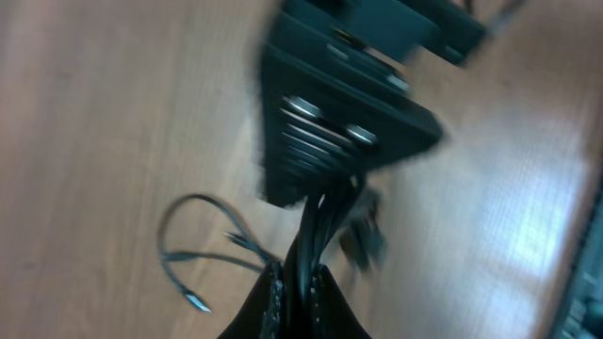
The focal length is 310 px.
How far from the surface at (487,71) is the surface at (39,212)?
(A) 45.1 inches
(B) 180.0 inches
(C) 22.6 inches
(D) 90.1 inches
(C) 22.6 inches

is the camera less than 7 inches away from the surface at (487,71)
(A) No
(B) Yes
(A) No

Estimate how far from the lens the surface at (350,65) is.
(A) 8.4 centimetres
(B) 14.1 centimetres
(A) 8.4 centimetres

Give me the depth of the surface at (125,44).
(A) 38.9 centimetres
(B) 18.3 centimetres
(A) 38.9 centimetres

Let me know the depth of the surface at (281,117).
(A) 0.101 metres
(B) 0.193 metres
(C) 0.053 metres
(A) 0.101 metres

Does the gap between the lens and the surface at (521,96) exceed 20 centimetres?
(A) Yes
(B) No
(A) Yes

